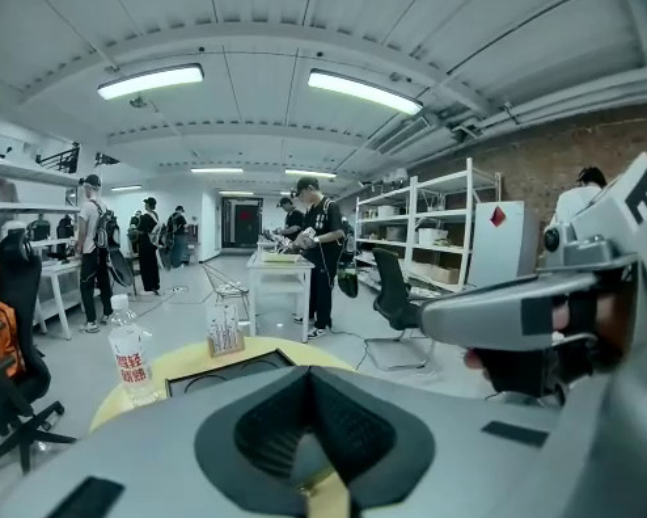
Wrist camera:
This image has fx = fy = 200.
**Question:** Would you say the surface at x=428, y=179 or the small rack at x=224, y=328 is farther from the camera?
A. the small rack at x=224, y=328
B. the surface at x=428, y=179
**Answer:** B

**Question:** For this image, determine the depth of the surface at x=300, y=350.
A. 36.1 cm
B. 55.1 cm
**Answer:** B

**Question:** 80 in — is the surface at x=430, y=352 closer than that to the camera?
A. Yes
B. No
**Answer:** A

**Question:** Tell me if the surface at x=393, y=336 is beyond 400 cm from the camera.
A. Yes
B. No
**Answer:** B

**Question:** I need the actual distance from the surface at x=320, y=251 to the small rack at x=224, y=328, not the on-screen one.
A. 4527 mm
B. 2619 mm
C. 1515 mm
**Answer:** C

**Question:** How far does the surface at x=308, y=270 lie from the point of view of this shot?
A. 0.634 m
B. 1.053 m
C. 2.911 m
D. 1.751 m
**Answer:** D

